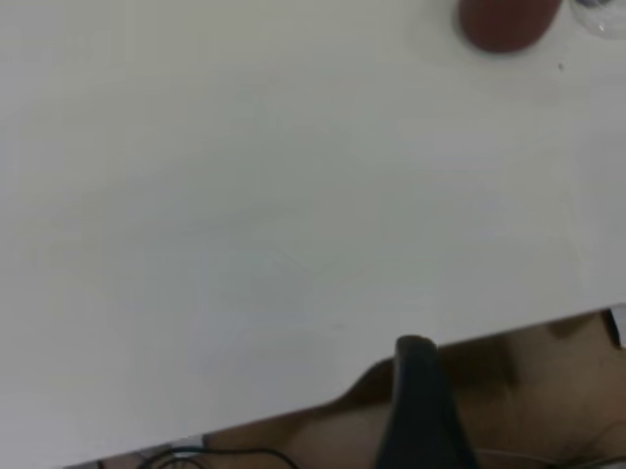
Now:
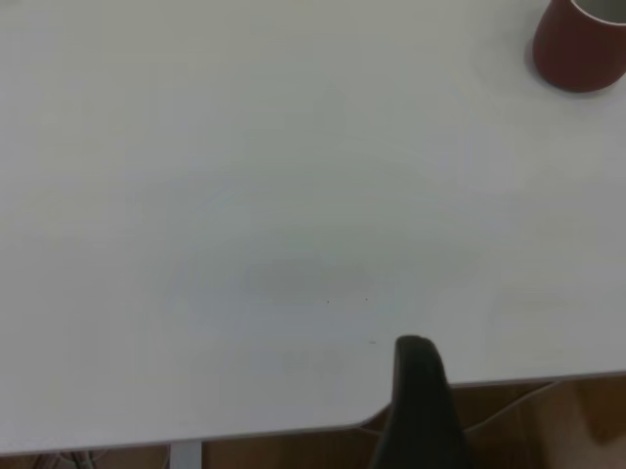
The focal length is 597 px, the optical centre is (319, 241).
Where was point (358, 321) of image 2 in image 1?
[325, 307]
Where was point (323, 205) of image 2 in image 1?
[277, 200]
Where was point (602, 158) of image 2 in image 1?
[531, 117]
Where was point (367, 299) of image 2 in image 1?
[330, 285]
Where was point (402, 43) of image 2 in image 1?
[332, 20]
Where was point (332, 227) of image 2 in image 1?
[289, 220]
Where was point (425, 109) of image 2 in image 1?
[363, 88]
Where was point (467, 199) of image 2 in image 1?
[411, 175]
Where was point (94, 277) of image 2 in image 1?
[71, 302]
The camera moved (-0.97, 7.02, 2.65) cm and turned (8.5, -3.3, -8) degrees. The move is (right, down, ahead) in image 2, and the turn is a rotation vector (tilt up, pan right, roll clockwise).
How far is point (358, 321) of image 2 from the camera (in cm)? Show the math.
In image 1: (325, 307)
Lens distortion: small
Without the rotation = (325, 307) rotated by (-8.5, 3.3, 8) degrees = (344, 401)
Disparity in y = 401 - 321 = 80 px
Pixels from centre = 401 - 241 = 160 px
Depth = (focal length · move down - pixels from centre · move ahead) / disparity = (597 · 7.02 - 160 · 2.65) / 80 = (4190.94 - 424) / 80 = 3766.94 / 80 = 47.1 cm
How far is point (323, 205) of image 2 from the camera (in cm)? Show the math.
In image 1: (277, 200)
Lens distortion: small
Without the rotation = (277, 200) rotated by (-8.5, 3.3, 8) degrees = (311, 285)
Disparity in y = 285 - 205 = 80 px
Pixels from centre = 285 - 241 = 44 px
Depth = (focal length · move down - pixels from centre · move ahead) / disparity = (597 · 7.02 - 44 · 2.65) / 80 = (4190.94 - 116.6) / 80 = 4074.34 / 80 = 50.9 cm
